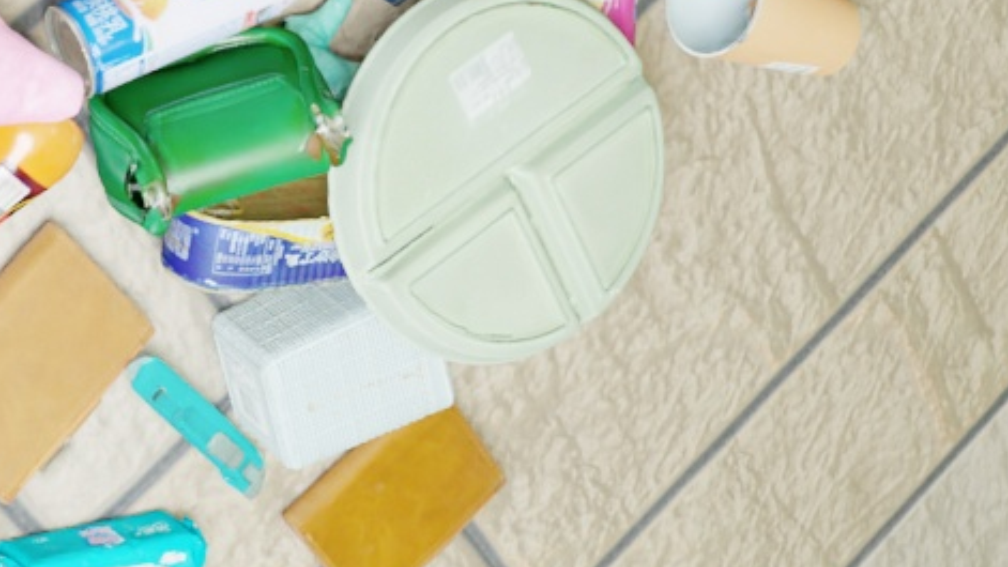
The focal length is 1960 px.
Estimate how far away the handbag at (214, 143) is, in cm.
106.0
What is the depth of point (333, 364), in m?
1.116
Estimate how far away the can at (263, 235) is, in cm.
112.6
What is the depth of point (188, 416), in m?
1.149
